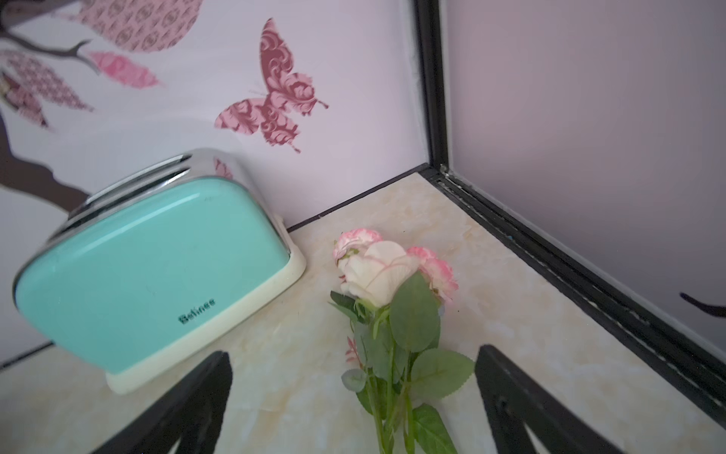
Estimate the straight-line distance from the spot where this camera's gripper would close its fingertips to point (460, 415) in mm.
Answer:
184

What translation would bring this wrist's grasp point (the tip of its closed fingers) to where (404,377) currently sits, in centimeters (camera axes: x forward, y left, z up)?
(11.9, -4.2, -7.4)

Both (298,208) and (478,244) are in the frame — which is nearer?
(478,244)

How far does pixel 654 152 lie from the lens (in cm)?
22.8

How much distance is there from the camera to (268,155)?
0.464 metres

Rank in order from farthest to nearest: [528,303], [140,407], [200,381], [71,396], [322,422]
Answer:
[71,396]
[140,407]
[528,303]
[322,422]
[200,381]

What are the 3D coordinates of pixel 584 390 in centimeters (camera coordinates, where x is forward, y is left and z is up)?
(20.4, -18.5, -12.9)

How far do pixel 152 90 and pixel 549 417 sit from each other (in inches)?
19.98

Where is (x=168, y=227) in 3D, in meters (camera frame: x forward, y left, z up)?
(0.271, 0.198, -0.009)

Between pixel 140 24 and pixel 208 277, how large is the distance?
32.1 centimetres

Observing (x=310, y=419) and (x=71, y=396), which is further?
(x=71, y=396)

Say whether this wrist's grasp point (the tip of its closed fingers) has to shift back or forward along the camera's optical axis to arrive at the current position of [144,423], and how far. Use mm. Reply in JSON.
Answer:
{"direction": "back", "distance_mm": 31}

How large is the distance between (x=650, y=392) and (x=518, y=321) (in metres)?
0.090

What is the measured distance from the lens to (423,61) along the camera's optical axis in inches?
17.33

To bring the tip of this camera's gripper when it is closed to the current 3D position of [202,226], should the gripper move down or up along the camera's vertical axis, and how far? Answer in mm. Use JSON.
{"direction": "up", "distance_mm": 42}

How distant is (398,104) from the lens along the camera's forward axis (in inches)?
19.51

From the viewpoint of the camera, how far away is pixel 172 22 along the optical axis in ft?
1.117

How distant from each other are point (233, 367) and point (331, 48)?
1.488ft

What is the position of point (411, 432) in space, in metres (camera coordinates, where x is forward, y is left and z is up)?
(0.210, -0.048, -0.164)

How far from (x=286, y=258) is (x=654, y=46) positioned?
41.3 centimetres

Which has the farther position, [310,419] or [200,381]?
[310,419]

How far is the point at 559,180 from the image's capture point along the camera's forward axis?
325mm

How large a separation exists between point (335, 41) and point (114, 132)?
14.19 inches

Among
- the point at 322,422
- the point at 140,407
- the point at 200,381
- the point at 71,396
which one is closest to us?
the point at 200,381

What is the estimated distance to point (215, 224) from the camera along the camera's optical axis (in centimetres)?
29.4

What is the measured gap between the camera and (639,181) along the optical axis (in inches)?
9.77

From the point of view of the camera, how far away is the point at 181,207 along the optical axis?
0.884ft
